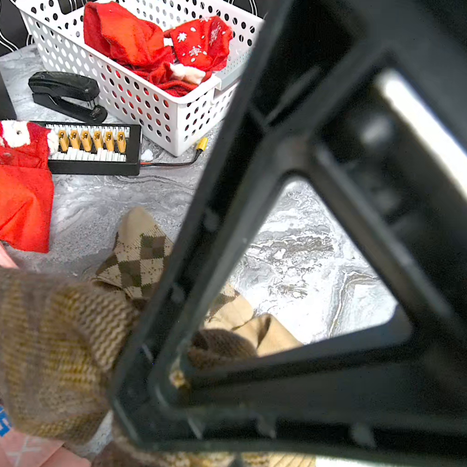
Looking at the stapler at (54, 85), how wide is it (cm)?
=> Approximately 5.2 cm.
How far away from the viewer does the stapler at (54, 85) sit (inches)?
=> The stapler at (54, 85) sits about 15.9 in away.
